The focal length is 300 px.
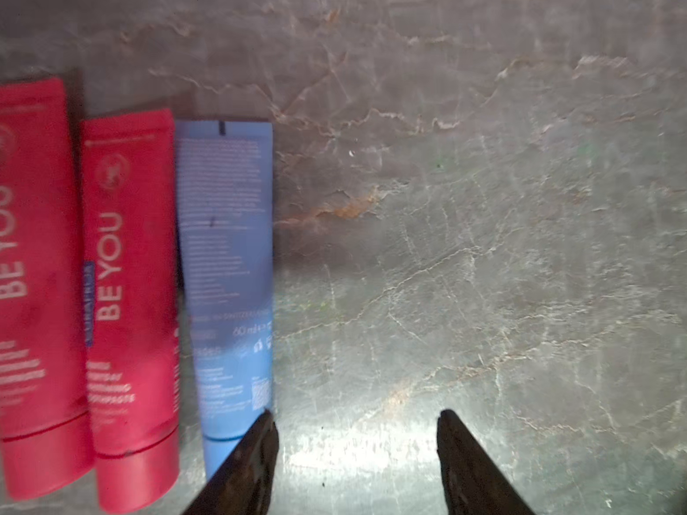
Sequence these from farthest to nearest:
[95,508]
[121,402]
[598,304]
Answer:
1. [598,304]
2. [95,508]
3. [121,402]

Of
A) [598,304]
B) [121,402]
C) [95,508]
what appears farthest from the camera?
[598,304]

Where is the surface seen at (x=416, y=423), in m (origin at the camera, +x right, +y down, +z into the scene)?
(0.041, 0.087, 0.164)

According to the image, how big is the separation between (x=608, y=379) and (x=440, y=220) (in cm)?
14.7

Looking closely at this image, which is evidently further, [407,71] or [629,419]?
[629,419]

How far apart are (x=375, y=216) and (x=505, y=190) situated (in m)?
0.077

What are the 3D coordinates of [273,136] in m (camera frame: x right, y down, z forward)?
(-0.034, -0.056, 0.148)

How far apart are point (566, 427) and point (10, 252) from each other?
290mm

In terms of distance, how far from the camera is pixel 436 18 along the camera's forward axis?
0.154 metres

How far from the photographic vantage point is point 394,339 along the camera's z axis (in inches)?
6.31

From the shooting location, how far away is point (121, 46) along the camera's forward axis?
0.138 m

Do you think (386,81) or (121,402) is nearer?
(121,402)

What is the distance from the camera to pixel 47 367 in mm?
119

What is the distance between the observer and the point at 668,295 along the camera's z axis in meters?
0.181

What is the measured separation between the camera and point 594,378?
178mm

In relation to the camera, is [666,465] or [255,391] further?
[666,465]

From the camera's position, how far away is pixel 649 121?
0.568 ft

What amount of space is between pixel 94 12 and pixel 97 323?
12.7 centimetres

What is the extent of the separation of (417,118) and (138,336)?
160 millimetres

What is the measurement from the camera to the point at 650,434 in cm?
18.5

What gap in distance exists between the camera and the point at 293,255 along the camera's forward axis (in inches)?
5.98

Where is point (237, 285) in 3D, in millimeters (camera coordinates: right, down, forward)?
(-46, 12, 133)

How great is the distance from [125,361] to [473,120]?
19.5cm
